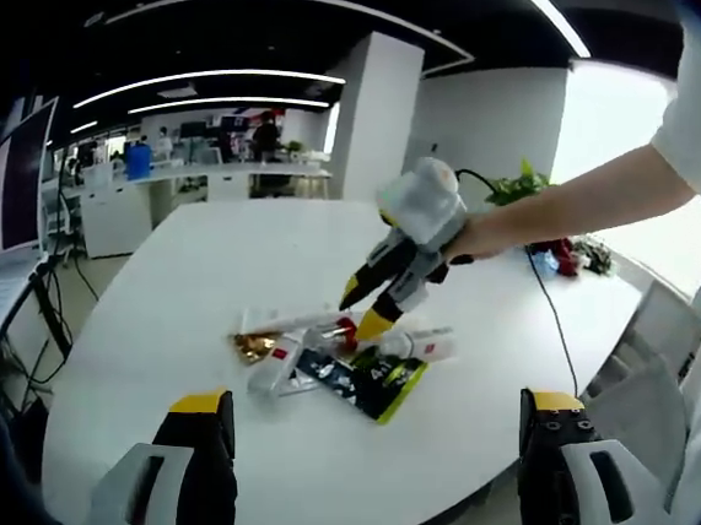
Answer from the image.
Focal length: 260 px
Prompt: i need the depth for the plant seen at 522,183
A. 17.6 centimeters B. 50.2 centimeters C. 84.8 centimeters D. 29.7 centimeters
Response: C.

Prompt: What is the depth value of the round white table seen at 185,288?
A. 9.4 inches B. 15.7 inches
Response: B.

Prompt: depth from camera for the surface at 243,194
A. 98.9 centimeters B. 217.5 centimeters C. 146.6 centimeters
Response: B.

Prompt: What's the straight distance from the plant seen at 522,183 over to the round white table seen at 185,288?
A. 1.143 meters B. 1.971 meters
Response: A.

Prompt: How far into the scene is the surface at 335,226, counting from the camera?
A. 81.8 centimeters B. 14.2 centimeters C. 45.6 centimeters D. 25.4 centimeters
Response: A.

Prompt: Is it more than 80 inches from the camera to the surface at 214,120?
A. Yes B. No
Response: A.

